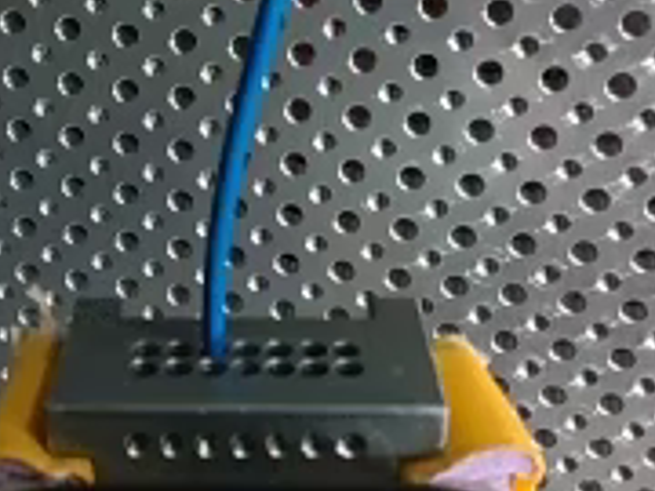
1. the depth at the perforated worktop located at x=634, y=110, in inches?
about 14.0 in
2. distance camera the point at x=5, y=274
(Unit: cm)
about 41.5 cm
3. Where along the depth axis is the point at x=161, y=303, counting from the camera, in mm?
about 413 mm
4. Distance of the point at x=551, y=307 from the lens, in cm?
about 39.3 cm
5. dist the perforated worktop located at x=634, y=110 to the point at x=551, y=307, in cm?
about 7.7 cm
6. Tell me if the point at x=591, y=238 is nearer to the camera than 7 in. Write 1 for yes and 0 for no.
0
